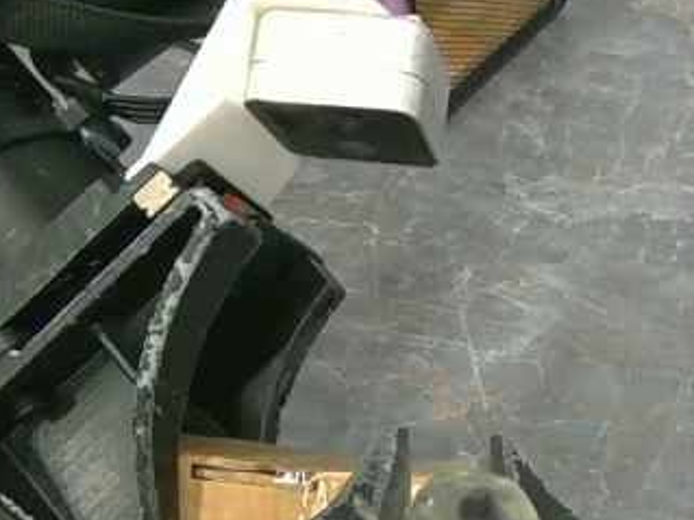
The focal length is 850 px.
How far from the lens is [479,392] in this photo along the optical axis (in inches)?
14.08

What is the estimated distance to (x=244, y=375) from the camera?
0.804ft

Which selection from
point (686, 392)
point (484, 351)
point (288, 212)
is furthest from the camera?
point (288, 212)

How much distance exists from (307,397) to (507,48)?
274 mm

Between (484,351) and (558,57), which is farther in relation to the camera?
(558,57)

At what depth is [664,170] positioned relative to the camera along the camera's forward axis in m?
0.439

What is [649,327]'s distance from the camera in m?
0.367

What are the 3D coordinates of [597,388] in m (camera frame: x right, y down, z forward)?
(0.106, 0.054, 0.348)

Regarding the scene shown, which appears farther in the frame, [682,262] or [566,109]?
[566,109]

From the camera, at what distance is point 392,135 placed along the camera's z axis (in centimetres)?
20.8

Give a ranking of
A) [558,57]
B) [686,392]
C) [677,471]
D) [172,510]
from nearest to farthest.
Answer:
[172,510]
[677,471]
[686,392]
[558,57]

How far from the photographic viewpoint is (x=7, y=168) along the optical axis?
0.727ft

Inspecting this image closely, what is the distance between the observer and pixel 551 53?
0.531 metres

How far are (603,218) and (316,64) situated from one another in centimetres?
26.0

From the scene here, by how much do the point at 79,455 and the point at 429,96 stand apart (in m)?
0.112

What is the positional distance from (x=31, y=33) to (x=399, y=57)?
10.6 cm

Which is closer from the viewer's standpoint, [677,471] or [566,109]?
[677,471]

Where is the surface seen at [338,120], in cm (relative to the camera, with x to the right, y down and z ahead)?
(-0.1, -3.2, 20.5)

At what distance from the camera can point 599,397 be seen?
1.133 feet

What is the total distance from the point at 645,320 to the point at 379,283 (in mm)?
127

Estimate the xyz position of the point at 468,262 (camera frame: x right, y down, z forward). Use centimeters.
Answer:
(6.0, 0.1, 41.4)

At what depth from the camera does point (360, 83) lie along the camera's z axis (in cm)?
19.7

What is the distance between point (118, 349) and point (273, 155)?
0.064m
